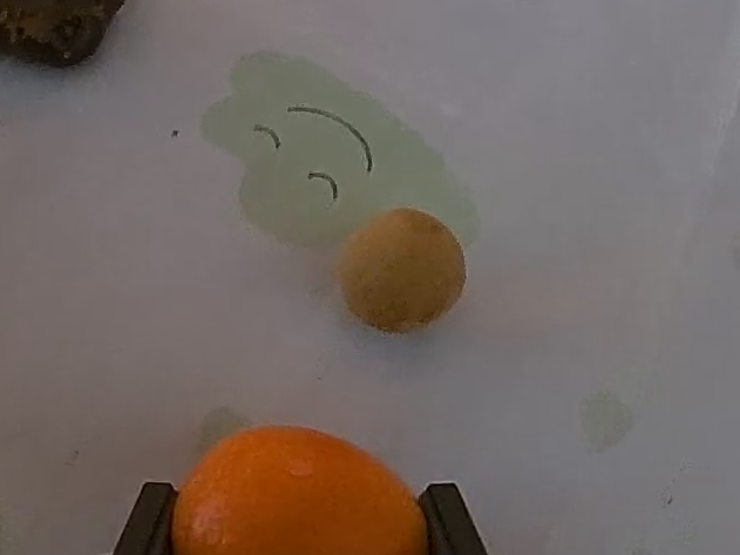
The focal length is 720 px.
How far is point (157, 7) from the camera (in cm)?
17.5
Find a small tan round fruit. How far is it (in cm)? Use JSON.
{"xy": [404, 269], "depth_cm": 13.1}
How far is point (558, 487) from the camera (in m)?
0.134
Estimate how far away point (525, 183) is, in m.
0.159
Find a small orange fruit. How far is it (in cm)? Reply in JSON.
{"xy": [301, 535], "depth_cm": 9.9}
